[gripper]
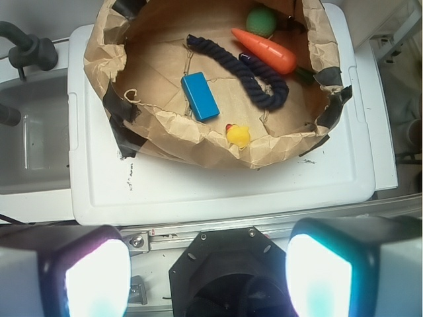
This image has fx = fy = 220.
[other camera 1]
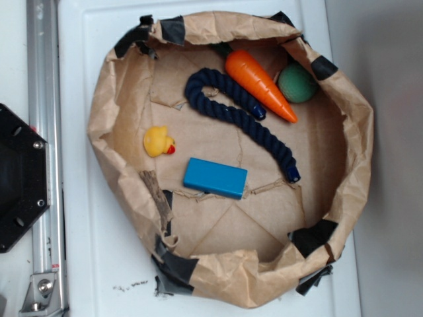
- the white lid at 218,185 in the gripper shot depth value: 29.5 centimeters.
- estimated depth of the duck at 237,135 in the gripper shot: 27.6 centimeters.
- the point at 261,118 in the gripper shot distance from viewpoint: 29.1 centimeters.
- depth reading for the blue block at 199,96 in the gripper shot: 28.9 centimeters.
